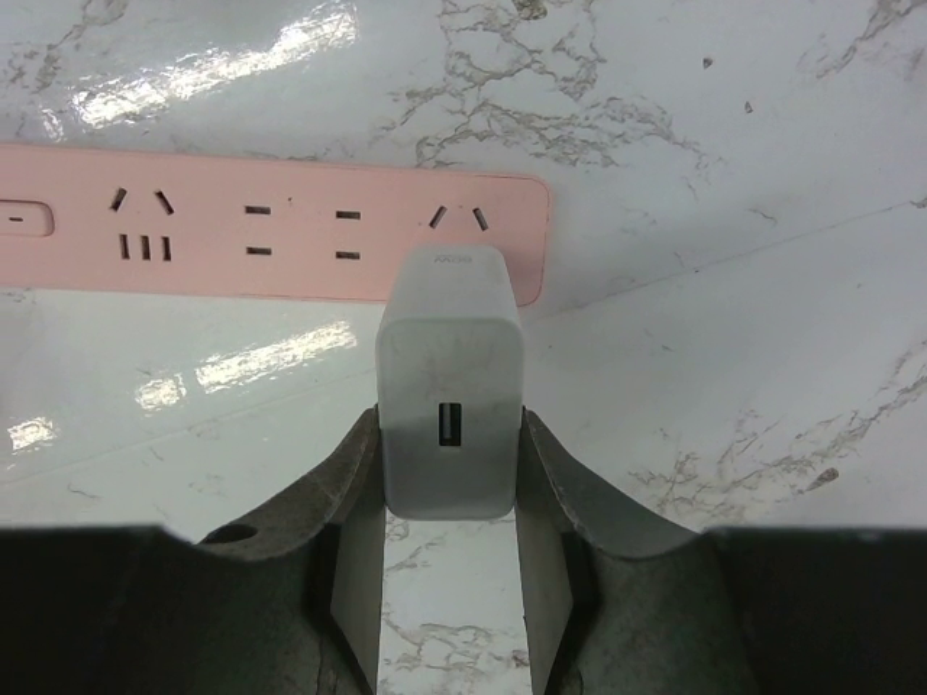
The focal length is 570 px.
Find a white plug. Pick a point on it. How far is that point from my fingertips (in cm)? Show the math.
Where the fingertips would meet: pixel (453, 427), depth ≈ 14.9 cm
White plug: pixel (449, 339), depth ≈ 11.8 cm
Forward = object depth - fingertip depth = 11.8 - 14.9 = -3.1 cm
Right of the fingertips ≈ 0.0 cm
Down from the fingertips ≈ -2.3 cm
Distance = √(forward² + right² + down²) = √((-3.1)² + 0.0² + (-2.3)²) = 3.9 cm
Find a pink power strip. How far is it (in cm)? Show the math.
Position in the image: (91, 217)
Edge pixels: (268, 296), (276, 161)
Size in pixels = √((276 - 268)² + (296 - 161)²) = 135 px
Physical size ≈ 4.2 cm
Depth = focal length × physical size / size in pixels = 570 × 4.2 / 135 = 17.7 cm
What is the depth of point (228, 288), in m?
0.181
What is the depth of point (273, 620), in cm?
5.4
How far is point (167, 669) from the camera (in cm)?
4.1
